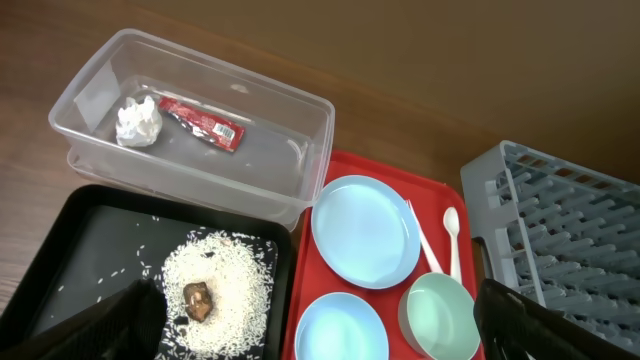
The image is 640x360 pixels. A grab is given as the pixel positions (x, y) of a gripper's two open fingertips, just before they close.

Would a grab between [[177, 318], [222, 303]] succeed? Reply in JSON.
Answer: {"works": true}

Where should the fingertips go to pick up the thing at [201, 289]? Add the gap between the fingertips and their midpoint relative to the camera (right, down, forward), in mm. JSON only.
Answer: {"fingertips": [[174, 310], [221, 297]], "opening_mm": 53, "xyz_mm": [-146, 147, 386]}

